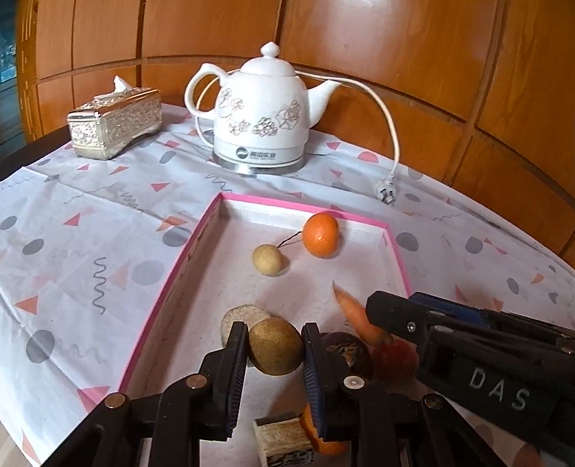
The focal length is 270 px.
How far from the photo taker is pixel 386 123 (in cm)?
44.7

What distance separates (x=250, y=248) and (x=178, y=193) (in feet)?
0.45

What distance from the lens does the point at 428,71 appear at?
0.36m

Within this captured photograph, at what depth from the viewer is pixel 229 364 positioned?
0.08 metres

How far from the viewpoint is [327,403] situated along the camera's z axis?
0.07 m

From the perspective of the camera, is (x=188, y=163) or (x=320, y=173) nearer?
(x=188, y=163)

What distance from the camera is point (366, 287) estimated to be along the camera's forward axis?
24.0 centimetres

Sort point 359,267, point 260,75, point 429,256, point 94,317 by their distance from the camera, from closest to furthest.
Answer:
point 94,317, point 359,267, point 429,256, point 260,75

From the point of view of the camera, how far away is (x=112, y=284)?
0.20m

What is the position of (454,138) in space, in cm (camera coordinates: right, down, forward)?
(30.9, -18.1, 41.1)

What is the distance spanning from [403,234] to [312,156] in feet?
0.76

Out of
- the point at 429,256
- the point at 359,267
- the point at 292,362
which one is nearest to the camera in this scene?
the point at 292,362

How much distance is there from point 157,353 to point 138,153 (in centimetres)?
37.6

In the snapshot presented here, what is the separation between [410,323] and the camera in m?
0.11

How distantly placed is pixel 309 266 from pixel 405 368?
0.412 feet

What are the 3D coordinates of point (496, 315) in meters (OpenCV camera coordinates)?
(0.125, 0.044, 0.119)

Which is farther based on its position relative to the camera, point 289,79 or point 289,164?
point 289,164

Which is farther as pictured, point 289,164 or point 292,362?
point 289,164

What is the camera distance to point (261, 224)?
28.5cm

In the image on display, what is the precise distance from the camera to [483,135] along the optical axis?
0.39 meters

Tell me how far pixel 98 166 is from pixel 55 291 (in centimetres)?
27.4

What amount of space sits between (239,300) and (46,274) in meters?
0.20

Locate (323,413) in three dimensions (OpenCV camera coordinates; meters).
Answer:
(0.011, 0.051, 0.065)
